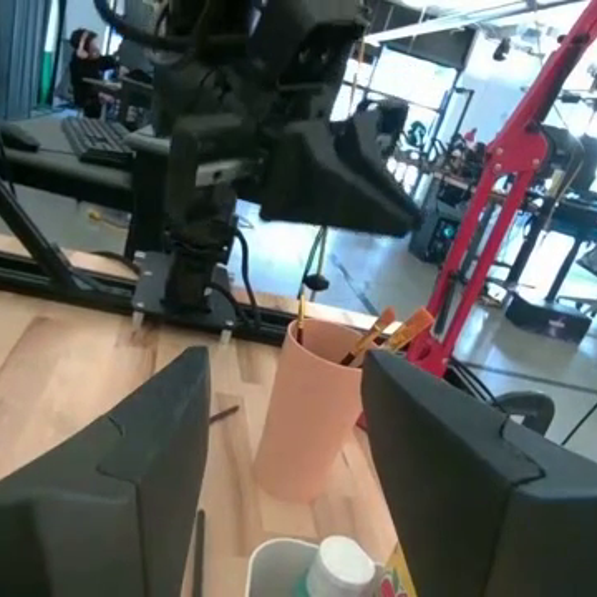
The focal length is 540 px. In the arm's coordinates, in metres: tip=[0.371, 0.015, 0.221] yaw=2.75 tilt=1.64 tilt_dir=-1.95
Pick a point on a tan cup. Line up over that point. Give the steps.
Tan cup: pixel (317, 405)
Where the gripper would land: below the picture
Error right in the picture ≈ 0.074 m
Error up in the picture ≈ 0.249 m
Picture right, in the arm's axes = (cos(yaw), sin(yaw)) = (cos(2.75), sin(2.75)) = (-0.924, 0.382)
Picture up, in the arm's axes = (-sin(yaw), cos(yaw)) = (-0.382, -0.924)
Move = error right * picture right + error up * picture up = 0.074 * (-0.924, 0.382) + 0.249 * (-0.382, -0.924) = (-0.163, -0.202) m
Target = tip + move = (0.371, 0.015) + (-0.163, -0.202) = (0.208, -0.187) m
Distance to move = sqrt((-0.163)^2 + (-0.202)^2) = 0.260 m
Lined up to begin with (within 0.02 m)? 0.260 >= 0.02, so no
